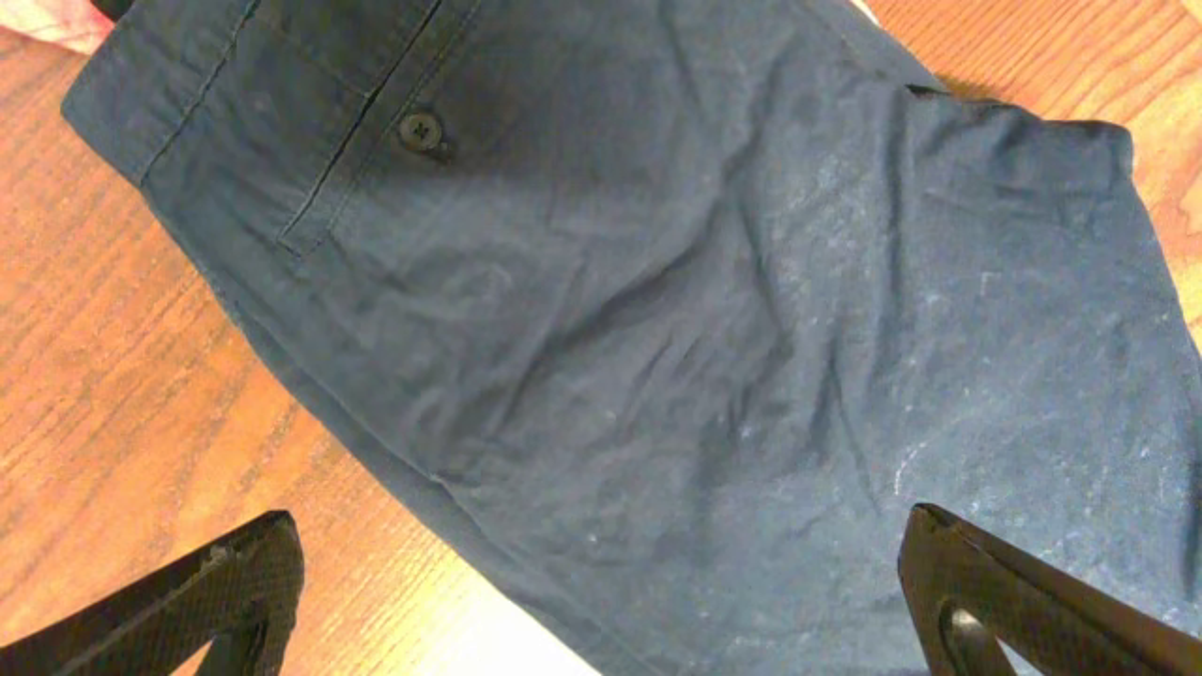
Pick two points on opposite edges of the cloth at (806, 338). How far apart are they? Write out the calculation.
True size ~ 39.8 cm
Opposite edges: (248, 338), (1189, 338)
Apparent size = 1189 - 248 = 941 px
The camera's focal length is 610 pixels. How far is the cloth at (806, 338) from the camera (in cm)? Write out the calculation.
Distance = focal length * true size / apparent size = 610 * 39.8 / 941 = 25.8 cm
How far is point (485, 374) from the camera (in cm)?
24.5
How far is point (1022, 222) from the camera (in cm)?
25.3
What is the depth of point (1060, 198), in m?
0.254
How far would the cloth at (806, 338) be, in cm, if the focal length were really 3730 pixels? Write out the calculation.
Distance = focal length * true size / apparent size = 3730 * 39.8 / 941 = 157.8 cm
